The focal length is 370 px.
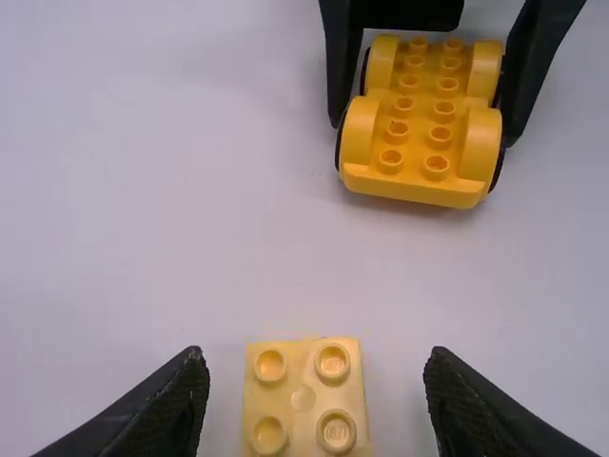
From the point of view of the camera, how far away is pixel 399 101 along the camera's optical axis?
15.1cm

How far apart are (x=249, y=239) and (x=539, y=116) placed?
0.148 metres

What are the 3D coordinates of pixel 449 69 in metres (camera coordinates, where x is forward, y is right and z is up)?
(0.155, 0.057, 0.068)

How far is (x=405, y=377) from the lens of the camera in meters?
0.115

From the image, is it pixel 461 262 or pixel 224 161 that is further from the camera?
pixel 224 161

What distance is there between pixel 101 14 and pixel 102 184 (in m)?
0.188

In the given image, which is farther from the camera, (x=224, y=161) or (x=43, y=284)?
(x=224, y=161)

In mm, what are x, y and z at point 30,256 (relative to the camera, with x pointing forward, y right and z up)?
(154, -118, -10)

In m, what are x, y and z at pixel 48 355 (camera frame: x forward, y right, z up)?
(0.129, -0.093, -0.043)

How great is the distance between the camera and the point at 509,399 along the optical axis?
66mm

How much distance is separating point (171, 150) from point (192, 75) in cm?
6.5

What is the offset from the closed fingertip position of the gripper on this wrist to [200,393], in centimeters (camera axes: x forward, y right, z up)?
(-0.6, -2.8, -0.5)

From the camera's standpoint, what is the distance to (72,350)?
0.423 feet

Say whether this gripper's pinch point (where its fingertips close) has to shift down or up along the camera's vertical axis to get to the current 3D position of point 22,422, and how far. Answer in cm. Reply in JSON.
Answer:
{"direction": "down", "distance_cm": 2.6}

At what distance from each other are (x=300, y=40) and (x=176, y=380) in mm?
221

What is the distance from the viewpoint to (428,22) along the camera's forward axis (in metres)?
0.197

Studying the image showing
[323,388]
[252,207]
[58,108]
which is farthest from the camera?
[58,108]

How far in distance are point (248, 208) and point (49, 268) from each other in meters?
0.084

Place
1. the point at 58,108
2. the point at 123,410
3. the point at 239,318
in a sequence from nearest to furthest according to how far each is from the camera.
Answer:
the point at 123,410
the point at 239,318
the point at 58,108

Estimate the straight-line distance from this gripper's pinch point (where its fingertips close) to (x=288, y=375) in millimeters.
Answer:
7

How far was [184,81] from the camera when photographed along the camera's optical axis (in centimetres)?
21.9

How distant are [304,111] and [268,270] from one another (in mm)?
94

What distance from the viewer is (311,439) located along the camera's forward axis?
0.086 m

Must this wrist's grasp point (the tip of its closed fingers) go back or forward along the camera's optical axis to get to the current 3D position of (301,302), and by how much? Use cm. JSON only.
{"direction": "forward", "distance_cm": 3.7}

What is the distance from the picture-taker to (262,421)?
8.6 centimetres

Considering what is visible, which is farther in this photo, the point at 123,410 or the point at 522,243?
the point at 522,243

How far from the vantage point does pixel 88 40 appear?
259 mm
